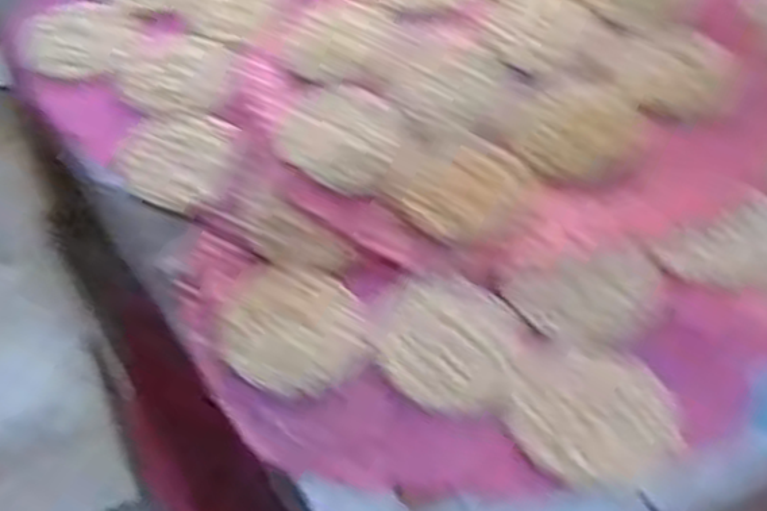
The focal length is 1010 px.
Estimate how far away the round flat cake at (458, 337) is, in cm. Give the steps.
Opposite edges: (372, 344), (525, 344)
Physical size ≈ 8.2 cm
Size in the image = 525 − 372 = 153 px
Distance = focal length × physical size / size in the image = 1010 × 8.2 / 153 = 54.1 cm
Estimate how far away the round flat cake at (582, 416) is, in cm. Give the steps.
Opposite edges: (502, 418), (679, 418)
Physical size ≈ 9.0 cm
Size in the image = 679 − 502 = 177 px
Distance = focal length × physical size / size in the image = 1010 × 9.0 / 177 = 51.4 cm
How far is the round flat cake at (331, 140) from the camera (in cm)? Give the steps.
Opposite edges: (291, 105), (390, 170)
Physical size ≈ 7.4 cm
Size in the image = √((390 − 291)² + (170 − 105)²) = 118 px
Distance = focal length × physical size / size in the image = 1010 × 7.4 / 118 = 63.3 cm
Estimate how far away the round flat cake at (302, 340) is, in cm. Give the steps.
Opposite edges: (214, 333), (369, 334)
Physical size ≈ 8.6 cm
Size in the image = √((369 − 214)² + (334 − 333)²) = 155 px
Distance = focal length × physical size / size in the image = 1010 × 8.6 / 155 = 56.0 cm
